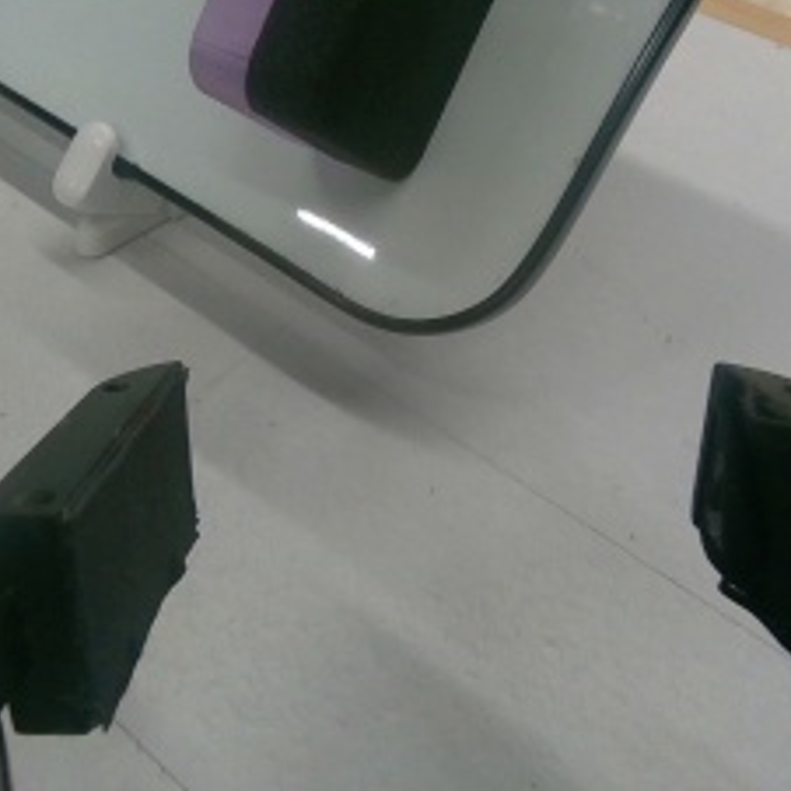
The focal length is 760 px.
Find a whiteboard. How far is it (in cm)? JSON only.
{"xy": [421, 250], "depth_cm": 16.4}
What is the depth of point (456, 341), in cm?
20.4
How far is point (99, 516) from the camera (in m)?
0.072
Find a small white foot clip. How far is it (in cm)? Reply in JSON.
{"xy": [124, 211], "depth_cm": 20.3}
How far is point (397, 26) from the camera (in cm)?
13.7
